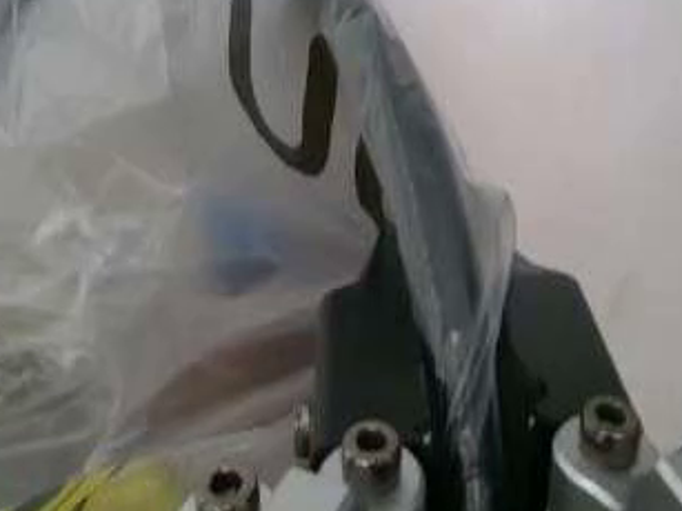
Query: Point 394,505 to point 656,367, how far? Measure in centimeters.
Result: approx. 44.2 cm
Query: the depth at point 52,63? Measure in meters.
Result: approx. 0.176 m
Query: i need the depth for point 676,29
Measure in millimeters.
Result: approx. 431 mm
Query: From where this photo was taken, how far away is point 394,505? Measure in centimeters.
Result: approx. 8.4 cm
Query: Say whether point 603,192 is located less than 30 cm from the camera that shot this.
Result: no
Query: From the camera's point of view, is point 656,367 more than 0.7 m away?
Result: no
